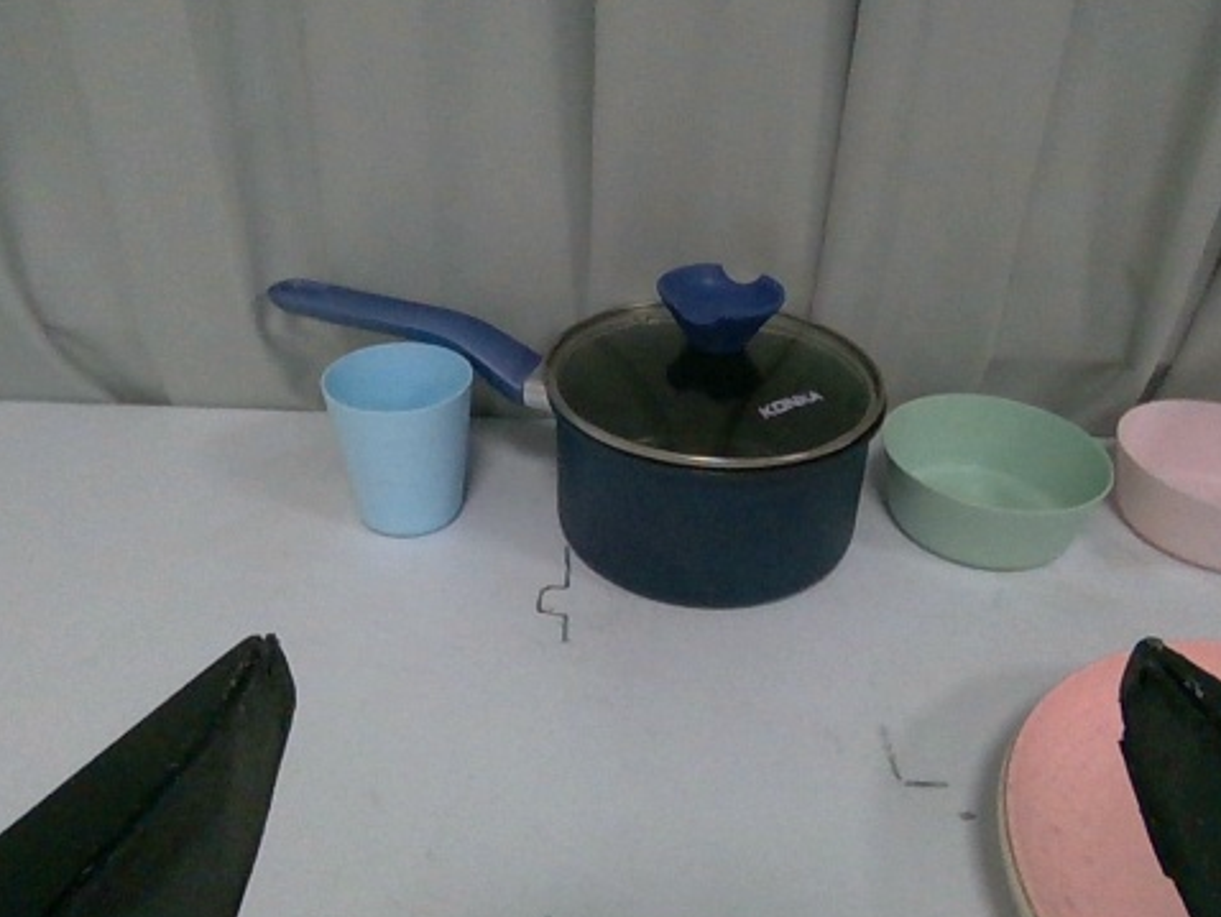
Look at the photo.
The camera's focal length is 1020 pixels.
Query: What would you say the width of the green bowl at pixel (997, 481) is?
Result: 117 mm
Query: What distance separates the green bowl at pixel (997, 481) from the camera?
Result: 592 mm
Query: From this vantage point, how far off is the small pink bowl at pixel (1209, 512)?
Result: 514 mm
